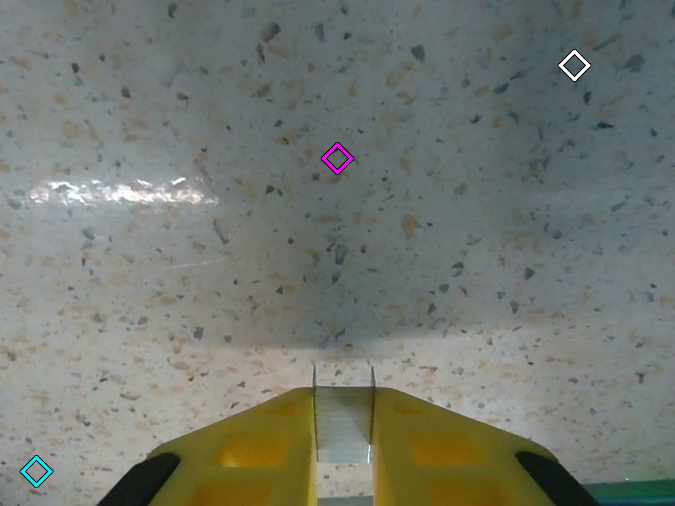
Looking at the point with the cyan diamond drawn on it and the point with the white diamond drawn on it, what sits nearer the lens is the point with the white diamond drawn on it.
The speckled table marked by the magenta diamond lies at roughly 8.2 centimeters from the camera.
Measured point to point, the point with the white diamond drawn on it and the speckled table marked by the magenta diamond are 4.7 centimeters apart.
